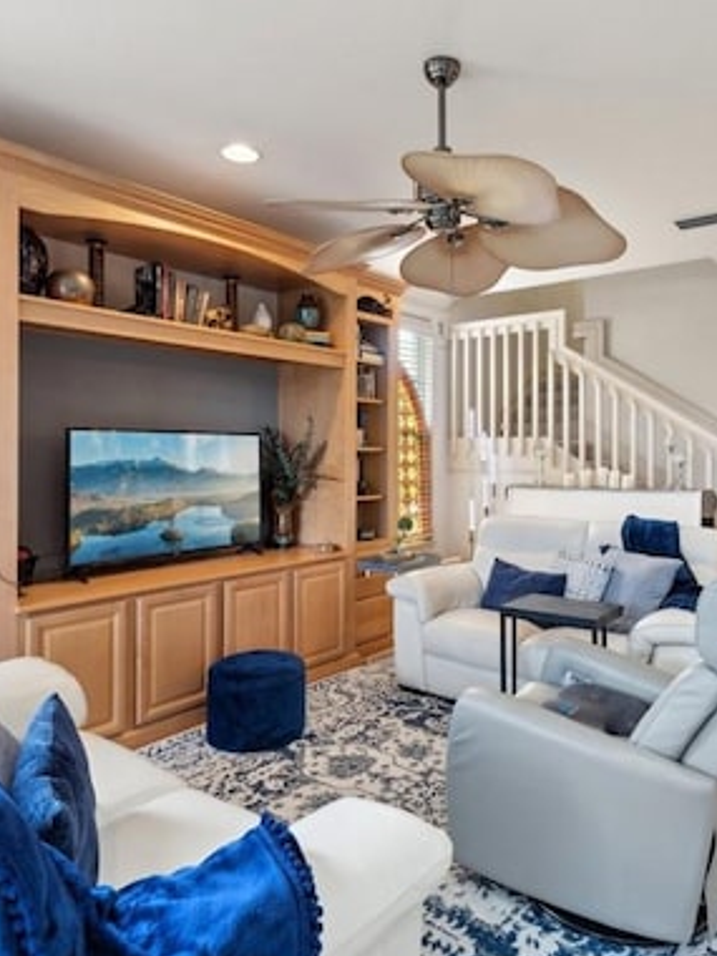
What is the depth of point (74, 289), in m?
3.039
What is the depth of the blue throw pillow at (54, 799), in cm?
124.4
